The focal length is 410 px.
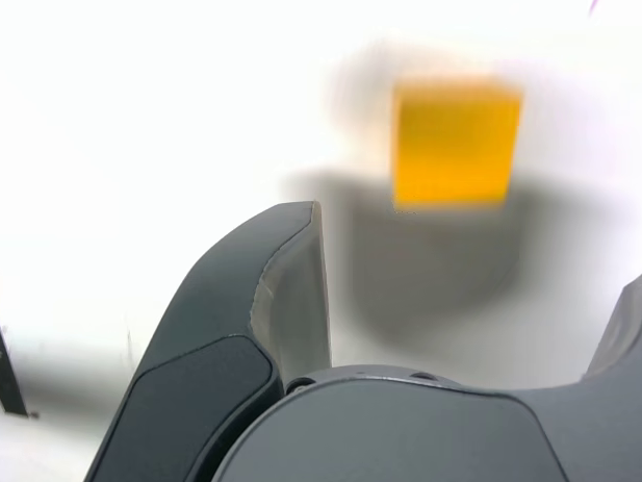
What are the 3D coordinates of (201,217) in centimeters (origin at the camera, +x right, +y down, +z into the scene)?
(-6.3, -1.3, 21.3)

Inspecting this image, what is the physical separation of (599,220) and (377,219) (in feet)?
0.343

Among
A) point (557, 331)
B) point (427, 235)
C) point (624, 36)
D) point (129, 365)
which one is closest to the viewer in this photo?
point (624, 36)

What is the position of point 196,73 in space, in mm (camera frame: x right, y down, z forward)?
(-55, -74, 178)

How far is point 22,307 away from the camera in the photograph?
25.8 centimetres

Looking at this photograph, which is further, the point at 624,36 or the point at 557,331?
the point at 557,331

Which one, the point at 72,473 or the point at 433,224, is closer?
the point at 433,224

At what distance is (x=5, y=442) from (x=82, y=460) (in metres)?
0.066

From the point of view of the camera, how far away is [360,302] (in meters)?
0.229

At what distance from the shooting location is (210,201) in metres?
0.208

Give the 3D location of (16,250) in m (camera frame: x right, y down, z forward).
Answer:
(-0.180, 0.006, 0.236)

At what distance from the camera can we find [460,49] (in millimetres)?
163

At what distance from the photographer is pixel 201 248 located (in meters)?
0.222

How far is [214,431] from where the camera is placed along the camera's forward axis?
0.197 feet

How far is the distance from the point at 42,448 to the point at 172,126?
0.317 meters

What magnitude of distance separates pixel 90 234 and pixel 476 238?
20.8 centimetres

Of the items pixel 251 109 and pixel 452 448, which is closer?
pixel 452 448

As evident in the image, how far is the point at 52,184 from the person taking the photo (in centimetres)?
21.2

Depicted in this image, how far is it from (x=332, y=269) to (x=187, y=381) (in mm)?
156

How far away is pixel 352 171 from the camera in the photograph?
0.632ft

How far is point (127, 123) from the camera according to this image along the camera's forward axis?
0.629 ft

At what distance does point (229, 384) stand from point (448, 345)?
0.649 ft

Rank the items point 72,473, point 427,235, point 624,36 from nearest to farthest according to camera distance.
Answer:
point 624,36 < point 427,235 < point 72,473
